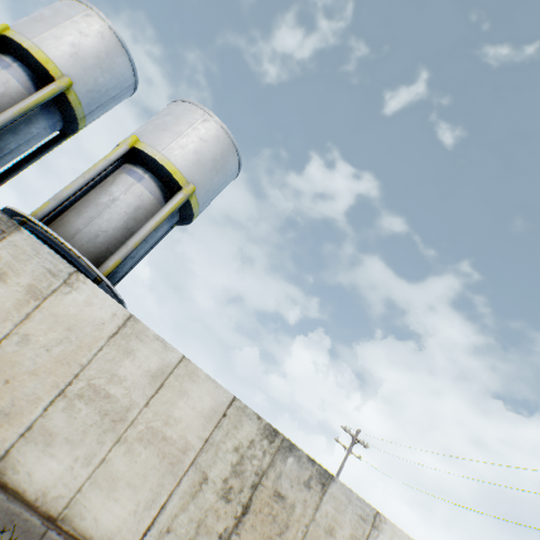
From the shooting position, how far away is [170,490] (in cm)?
694

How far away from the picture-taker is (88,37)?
48.8ft

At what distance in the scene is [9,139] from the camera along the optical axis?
46.5 feet

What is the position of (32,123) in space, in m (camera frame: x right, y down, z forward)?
(-8.51, -5.31, 14.53)

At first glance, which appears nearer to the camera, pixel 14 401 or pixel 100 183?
pixel 14 401

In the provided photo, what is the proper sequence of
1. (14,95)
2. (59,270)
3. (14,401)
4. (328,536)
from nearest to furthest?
(14,401)
(59,270)
(328,536)
(14,95)

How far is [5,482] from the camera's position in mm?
6187

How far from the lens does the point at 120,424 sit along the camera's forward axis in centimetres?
690

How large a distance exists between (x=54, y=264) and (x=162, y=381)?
276cm

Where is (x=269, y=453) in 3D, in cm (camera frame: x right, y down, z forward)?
(0, 336, 767)

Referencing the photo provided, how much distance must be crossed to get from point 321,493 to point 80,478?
13.8 feet

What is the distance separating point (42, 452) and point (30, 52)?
44.4 ft

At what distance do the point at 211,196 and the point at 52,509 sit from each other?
40.0 feet

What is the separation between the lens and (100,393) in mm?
6911

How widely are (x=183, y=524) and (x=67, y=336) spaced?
3606mm

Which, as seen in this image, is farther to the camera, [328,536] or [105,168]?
[105,168]

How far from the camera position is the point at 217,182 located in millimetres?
16378

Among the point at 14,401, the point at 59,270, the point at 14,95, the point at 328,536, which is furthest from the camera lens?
the point at 14,95

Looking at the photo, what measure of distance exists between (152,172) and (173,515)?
11.3m

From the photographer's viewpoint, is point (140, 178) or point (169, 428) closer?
point (169, 428)

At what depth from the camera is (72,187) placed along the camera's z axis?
13.5m

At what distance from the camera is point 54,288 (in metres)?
7.05

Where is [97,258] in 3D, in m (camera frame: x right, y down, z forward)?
(-5.68, -0.44, 13.59)
